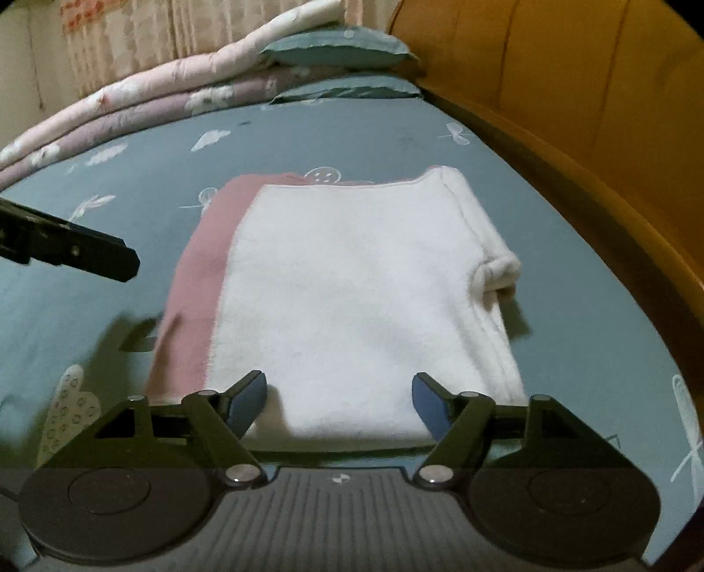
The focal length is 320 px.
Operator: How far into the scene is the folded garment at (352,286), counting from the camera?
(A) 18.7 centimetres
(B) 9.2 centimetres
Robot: A
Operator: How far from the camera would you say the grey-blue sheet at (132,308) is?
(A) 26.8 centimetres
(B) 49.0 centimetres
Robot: A
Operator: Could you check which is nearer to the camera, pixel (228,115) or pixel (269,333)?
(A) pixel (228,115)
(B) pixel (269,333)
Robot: B
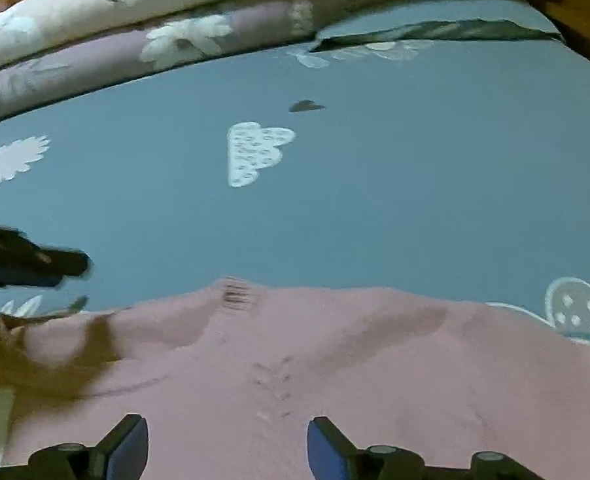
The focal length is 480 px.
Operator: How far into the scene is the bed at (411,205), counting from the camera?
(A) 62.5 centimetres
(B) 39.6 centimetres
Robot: B
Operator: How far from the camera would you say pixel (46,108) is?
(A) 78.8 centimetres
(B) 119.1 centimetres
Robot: A
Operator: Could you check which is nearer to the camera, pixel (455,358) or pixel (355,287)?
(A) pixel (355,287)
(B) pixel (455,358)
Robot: B
